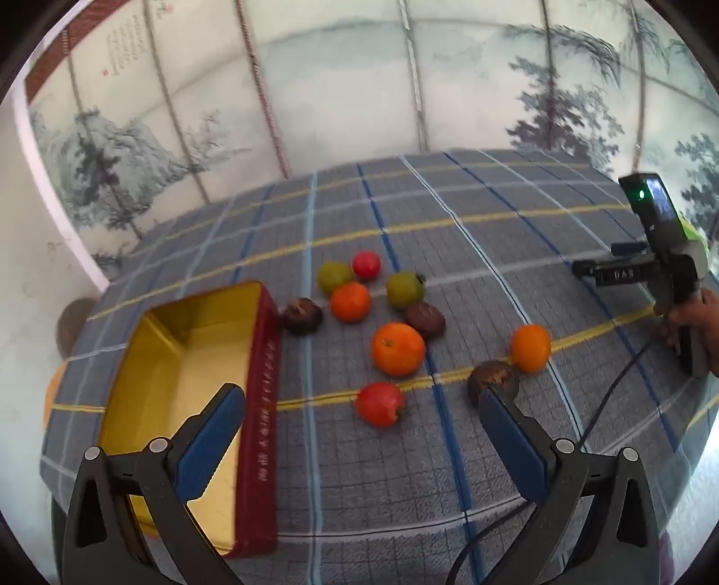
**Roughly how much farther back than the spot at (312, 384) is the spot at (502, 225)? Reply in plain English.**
Around 4.4 inches, I think.

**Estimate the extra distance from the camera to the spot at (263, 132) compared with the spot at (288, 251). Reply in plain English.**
The gap is 16.1 inches.

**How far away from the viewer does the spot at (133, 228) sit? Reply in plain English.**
It's 41.9 inches away.

